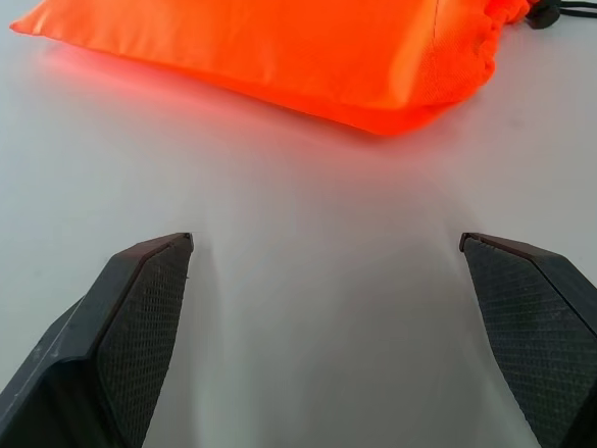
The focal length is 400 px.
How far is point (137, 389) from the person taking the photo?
6.8 centimetres

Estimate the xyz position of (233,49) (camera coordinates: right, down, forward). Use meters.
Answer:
(-0.023, -0.062, 0.141)

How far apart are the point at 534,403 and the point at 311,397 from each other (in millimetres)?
43

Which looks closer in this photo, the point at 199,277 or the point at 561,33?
the point at 199,277

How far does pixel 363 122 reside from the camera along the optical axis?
0.423ft

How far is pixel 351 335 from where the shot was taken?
0.096 meters

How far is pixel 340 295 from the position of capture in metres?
0.103

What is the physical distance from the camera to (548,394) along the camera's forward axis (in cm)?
6.9

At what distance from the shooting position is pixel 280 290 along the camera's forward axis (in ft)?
0.343

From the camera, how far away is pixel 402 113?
0.411 feet

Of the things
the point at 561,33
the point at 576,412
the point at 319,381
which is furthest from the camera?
the point at 561,33

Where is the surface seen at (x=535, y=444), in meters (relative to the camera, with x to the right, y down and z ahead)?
(0.050, 0.046, 0.085)

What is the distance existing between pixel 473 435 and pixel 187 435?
0.197 ft

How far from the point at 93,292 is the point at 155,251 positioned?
0.049ft

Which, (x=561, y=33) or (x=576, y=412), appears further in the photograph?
(x=561, y=33)

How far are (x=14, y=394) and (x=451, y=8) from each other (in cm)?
13.8

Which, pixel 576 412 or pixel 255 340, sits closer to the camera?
pixel 576 412

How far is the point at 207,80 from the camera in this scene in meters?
0.145

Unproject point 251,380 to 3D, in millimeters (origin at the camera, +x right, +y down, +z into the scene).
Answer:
(-11, 36, 93)

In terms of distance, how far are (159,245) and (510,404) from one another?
0.082 metres

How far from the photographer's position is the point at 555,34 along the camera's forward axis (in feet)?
0.569

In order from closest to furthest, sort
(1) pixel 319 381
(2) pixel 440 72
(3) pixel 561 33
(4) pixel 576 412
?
(4) pixel 576 412 → (1) pixel 319 381 → (2) pixel 440 72 → (3) pixel 561 33

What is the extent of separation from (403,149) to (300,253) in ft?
0.170
